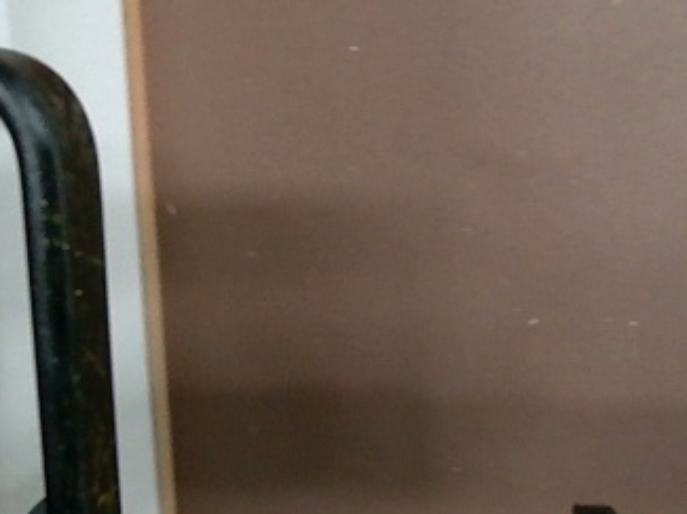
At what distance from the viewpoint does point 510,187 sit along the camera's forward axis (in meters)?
0.27

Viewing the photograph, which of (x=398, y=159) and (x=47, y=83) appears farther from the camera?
(x=398, y=159)

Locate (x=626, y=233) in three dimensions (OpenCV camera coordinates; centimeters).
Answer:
(9.2, -0.8, 26.2)

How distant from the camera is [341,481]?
0.981 feet

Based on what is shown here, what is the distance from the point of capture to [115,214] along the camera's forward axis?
27.3 cm

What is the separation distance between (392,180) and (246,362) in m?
0.09

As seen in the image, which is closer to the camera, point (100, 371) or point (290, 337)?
point (100, 371)

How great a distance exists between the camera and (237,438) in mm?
304

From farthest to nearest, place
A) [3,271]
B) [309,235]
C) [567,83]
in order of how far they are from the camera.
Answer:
[309,235], [567,83], [3,271]

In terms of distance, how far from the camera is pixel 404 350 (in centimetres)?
28.4

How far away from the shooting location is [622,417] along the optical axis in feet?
0.90

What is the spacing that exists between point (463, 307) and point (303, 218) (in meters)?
0.06

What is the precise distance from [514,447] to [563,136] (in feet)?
0.35

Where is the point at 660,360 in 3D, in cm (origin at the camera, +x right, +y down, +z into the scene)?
(10.5, 3.4, 26.7)

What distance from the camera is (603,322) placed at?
269mm

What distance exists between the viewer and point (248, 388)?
29.9cm

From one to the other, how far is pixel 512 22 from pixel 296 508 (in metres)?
0.19

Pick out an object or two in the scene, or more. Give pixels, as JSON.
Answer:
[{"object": "black wire handle", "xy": [58, 316]}]
